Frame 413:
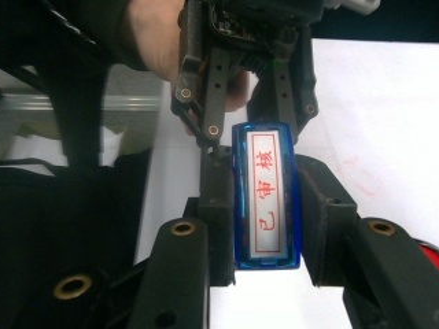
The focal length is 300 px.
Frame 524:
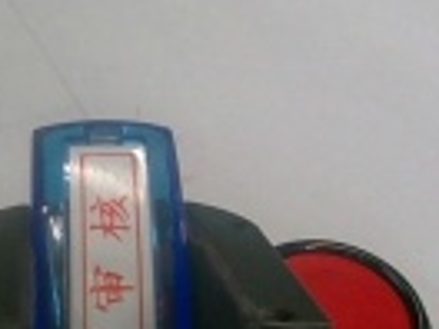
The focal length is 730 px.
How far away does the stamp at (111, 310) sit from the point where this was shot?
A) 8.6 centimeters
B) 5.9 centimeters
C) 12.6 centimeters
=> A
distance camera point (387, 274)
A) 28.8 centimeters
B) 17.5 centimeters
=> A
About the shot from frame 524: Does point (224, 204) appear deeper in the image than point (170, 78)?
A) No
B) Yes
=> A
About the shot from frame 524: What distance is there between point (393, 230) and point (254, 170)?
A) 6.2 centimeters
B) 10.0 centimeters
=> A
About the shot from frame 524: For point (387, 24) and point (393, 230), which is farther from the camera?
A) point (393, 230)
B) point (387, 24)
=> B
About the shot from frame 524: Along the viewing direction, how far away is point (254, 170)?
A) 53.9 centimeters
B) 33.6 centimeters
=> B
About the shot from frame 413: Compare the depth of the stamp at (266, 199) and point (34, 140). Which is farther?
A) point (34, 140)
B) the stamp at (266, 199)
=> A
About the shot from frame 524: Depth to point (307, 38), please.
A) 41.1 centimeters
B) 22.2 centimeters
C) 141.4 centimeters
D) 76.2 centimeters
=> A
